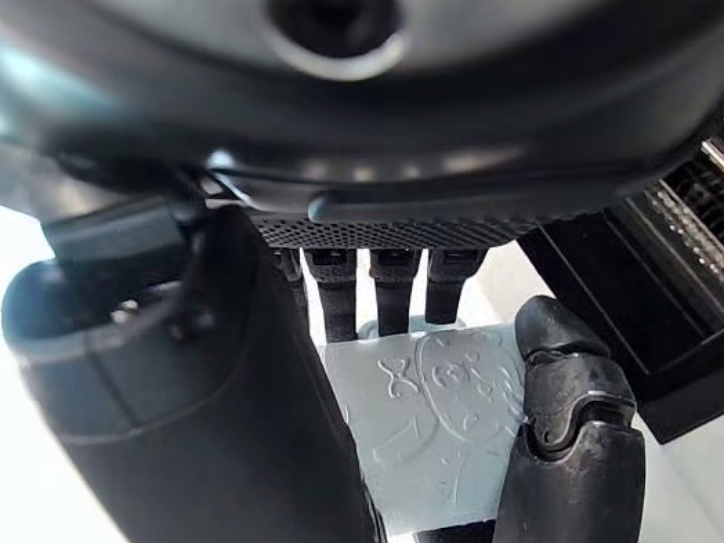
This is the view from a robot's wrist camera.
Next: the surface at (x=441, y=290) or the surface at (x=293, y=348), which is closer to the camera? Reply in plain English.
The surface at (x=293, y=348) is closer.
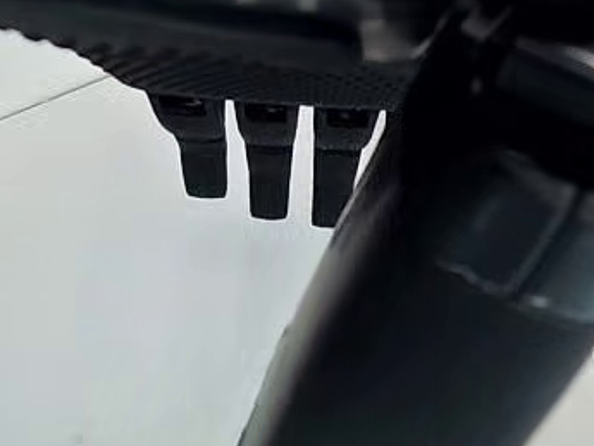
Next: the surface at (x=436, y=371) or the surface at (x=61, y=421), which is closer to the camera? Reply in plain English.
The surface at (x=436, y=371) is closer.
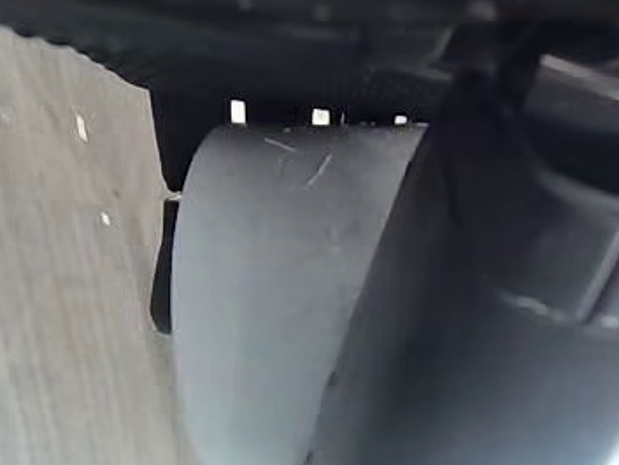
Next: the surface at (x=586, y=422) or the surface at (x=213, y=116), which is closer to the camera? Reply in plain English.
The surface at (x=586, y=422) is closer.
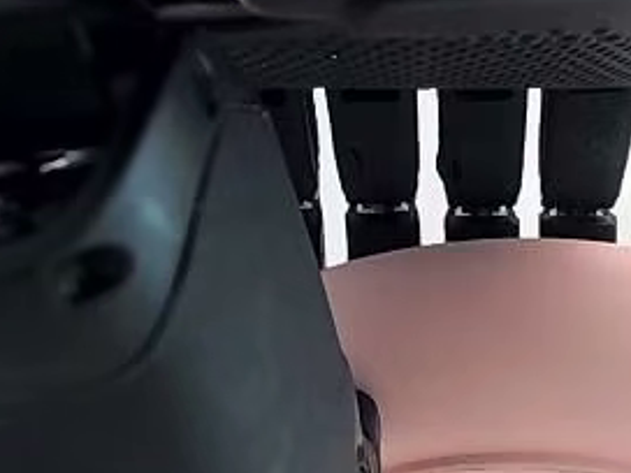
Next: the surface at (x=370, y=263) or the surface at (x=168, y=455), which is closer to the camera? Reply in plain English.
The surface at (x=168, y=455) is closer.
